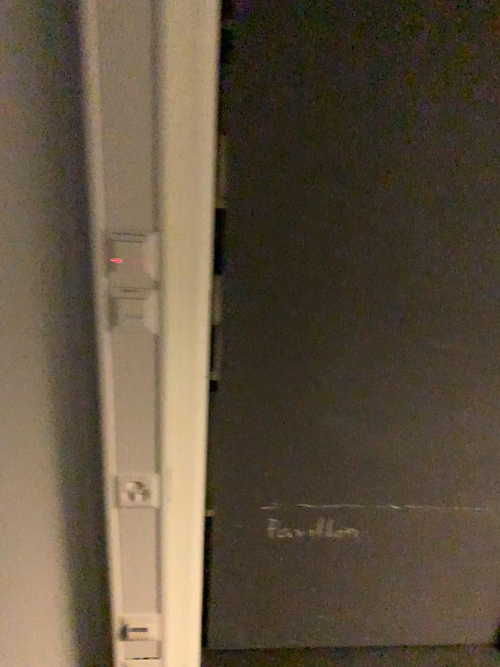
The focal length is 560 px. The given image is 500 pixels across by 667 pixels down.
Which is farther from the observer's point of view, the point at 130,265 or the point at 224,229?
the point at 224,229

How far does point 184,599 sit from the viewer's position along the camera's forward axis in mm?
1418

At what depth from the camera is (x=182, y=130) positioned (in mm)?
940

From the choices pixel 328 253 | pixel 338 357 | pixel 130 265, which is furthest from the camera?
pixel 338 357

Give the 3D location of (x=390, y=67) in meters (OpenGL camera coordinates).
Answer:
(0.26, 0.47, -1.01)

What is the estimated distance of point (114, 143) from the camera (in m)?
0.90

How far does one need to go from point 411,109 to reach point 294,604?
1296 mm

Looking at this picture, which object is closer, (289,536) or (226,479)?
(226,479)

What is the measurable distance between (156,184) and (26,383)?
0.50 metres

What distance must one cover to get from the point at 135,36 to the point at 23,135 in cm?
27

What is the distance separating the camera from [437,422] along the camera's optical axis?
1.34 meters

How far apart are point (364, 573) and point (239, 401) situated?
0.66 m

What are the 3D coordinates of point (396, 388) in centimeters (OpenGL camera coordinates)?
(34, -14, -129)

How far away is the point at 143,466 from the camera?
3.74 ft

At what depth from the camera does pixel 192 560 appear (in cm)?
139

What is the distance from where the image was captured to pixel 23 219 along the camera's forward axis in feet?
3.31

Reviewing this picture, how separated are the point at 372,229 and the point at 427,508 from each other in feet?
2.54

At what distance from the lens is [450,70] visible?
1.02 m

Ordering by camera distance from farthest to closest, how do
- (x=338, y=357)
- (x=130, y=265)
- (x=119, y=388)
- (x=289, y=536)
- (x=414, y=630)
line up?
(x=414, y=630), (x=289, y=536), (x=338, y=357), (x=119, y=388), (x=130, y=265)

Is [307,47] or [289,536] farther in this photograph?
[289,536]

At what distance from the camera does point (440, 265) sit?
1.17 metres

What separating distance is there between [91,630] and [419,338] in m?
1.10

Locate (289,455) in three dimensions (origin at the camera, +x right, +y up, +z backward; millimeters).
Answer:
(97, -314, -1342)
